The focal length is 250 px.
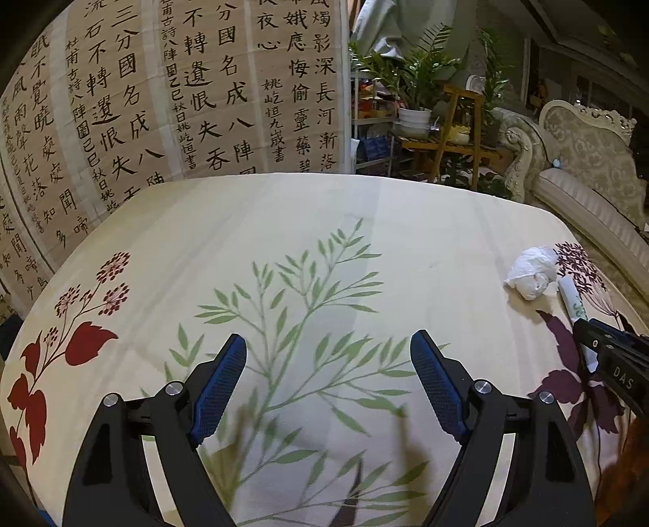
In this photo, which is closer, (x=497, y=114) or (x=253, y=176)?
(x=253, y=176)

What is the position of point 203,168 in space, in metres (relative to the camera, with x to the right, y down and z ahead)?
(-0.401, -0.338, 0.683)

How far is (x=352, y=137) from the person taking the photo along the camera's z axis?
111.4cm

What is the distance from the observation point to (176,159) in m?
0.611

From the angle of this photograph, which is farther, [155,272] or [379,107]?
[379,107]

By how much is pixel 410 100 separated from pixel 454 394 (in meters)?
1.230

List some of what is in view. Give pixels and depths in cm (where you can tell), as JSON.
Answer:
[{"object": "wad", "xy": [531, 274], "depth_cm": 15.1}, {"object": "tube", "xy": [574, 304]}, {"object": "calligraphy screen", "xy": [162, 101], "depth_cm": 47.1}]

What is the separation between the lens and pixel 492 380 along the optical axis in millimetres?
123

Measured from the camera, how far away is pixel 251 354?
148 mm

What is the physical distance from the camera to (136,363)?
136 mm

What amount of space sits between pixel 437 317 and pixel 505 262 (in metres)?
0.110

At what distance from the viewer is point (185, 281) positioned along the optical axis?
196 millimetres

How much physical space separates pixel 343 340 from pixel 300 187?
222 millimetres

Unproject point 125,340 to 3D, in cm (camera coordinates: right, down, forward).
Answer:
(-16.7, 5.6, 14.9)

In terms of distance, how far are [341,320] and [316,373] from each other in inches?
1.64

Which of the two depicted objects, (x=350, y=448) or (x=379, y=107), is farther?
(x=379, y=107)

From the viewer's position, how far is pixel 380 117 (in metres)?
1.080

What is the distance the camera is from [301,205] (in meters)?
0.275
